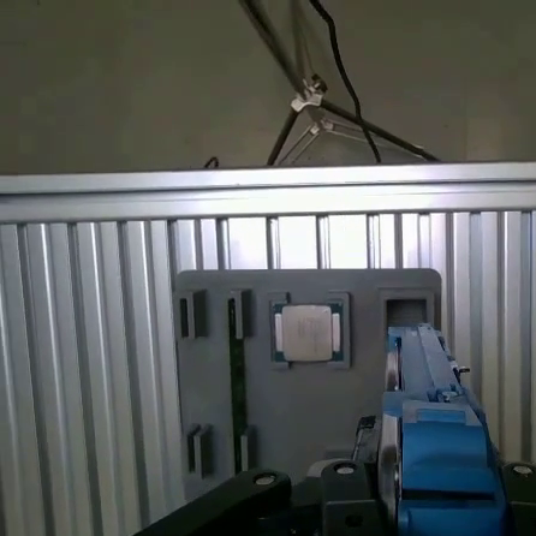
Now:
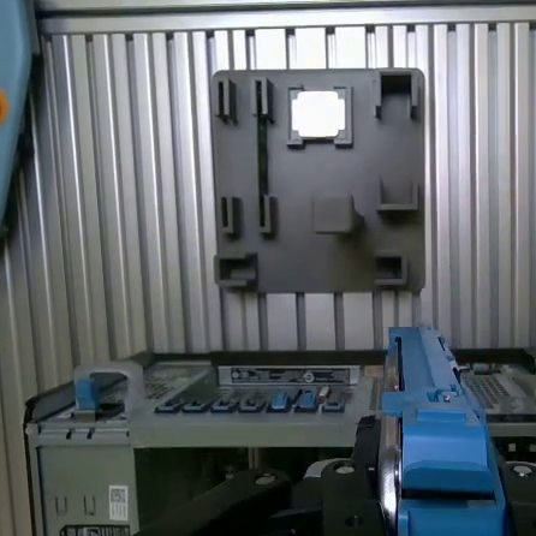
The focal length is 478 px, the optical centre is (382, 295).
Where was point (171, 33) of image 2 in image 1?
[124, 221]
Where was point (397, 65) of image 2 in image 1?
[407, 264]
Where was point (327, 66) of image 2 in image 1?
[319, 265]
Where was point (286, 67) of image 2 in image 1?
[268, 266]
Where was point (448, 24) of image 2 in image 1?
[472, 211]
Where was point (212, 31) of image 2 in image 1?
[175, 220]
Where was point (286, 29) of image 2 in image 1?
[267, 217]
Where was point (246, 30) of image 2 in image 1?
[218, 218]
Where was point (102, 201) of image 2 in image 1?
[42, 423]
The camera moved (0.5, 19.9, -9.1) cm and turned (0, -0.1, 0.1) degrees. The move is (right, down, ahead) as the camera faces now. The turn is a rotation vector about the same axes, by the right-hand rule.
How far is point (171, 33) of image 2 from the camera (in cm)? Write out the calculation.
In image 1: (124, 221)
Lens distortion: small
Without the rotation = (124, 221) rotated by (0, 0.1, -0.1) degrees = (125, 222)
Parallax in y = 222 - 33 = 189 px
Pixels from centre = 222 - 295 = -73 px
Depth = (focal length * move down - pixels from centre * move ahead) / parallax = (478 * 19.9 - (-73) * (-9.1)) / 189 = (9512.2 - 664.3) / 189 = 8847.9 / 189 = 46.8 cm
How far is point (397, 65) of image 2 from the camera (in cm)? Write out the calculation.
In image 1: (407, 264)
Lens distortion: small
Without the rotation = (407, 264) rotated by (0, 0.1, -0.1) degrees = (408, 264)
Parallax in y = 264 - 65 = 199 px
Pixels from centre = 264 - 295 = -31 px
Depth = (focal length * move down - pixels from centre * move ahead) / parallax = (478 * 19.9 - (-31) * (-9.1)) / 199 = (9512.2 - 282.1) / 199 = 9230.1 / 199 = 46.4 cm
